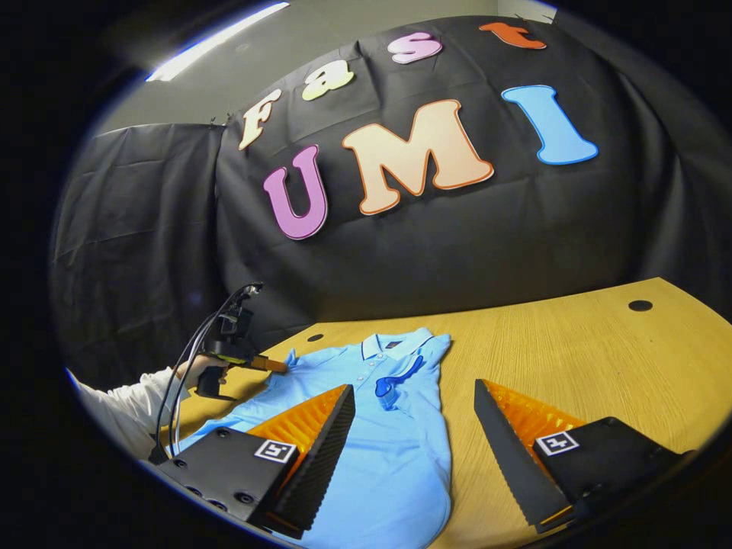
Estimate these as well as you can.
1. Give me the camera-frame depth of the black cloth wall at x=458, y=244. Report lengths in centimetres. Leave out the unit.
54.6
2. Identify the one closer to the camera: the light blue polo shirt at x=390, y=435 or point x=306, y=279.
light blue polo shirt at x=390, y=435
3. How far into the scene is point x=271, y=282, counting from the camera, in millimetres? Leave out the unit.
880
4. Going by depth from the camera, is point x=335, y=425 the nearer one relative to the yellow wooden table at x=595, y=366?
Yes.
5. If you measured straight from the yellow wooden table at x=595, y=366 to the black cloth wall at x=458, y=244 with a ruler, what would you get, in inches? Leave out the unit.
16.9
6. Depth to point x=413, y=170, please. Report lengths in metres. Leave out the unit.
0.554
